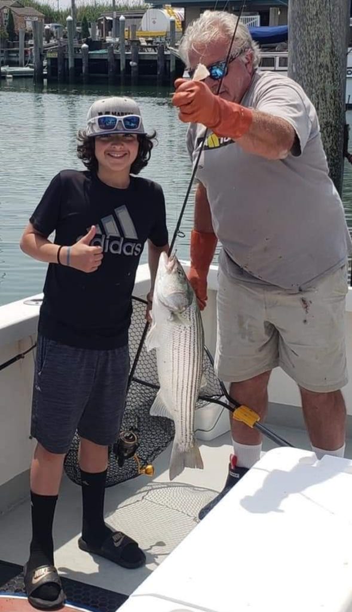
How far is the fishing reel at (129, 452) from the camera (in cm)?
322.1
